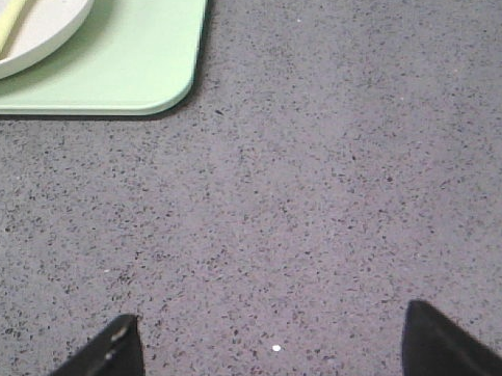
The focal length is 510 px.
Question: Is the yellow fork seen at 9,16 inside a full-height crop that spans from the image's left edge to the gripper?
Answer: yes

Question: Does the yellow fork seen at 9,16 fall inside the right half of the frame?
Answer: no

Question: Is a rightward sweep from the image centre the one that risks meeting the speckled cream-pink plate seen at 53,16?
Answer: no

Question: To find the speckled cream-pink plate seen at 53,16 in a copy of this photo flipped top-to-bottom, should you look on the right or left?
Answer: left

